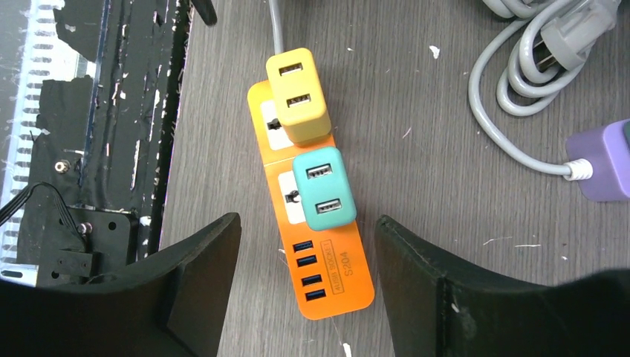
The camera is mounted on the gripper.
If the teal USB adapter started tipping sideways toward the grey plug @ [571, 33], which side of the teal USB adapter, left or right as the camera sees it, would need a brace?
right
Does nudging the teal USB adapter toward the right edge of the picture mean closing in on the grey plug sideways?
yes
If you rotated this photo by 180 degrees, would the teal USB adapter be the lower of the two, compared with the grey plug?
no
